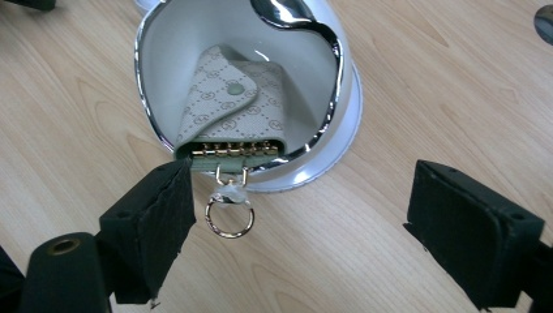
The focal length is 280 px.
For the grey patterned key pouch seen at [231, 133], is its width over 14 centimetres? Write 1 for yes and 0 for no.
0
